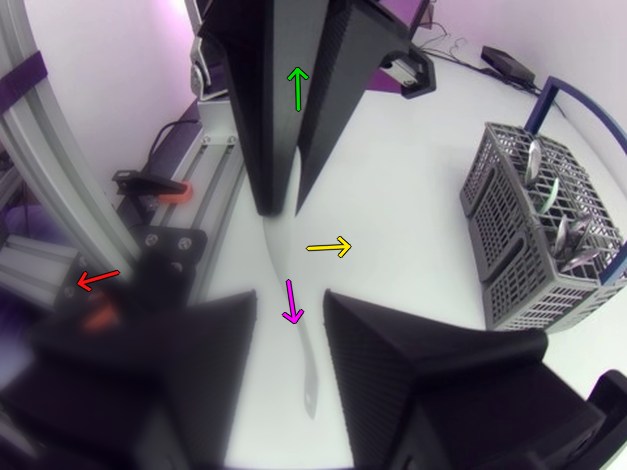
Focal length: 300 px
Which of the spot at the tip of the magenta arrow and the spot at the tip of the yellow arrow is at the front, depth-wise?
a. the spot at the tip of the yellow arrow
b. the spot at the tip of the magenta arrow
b
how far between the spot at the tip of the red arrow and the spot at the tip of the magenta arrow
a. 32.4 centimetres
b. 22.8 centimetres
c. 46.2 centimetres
b
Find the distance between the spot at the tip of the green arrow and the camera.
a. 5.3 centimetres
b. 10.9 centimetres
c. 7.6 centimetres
c
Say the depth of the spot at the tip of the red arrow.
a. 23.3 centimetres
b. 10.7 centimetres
a
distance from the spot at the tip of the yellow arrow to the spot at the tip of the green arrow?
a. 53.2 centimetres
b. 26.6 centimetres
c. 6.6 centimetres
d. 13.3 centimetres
b
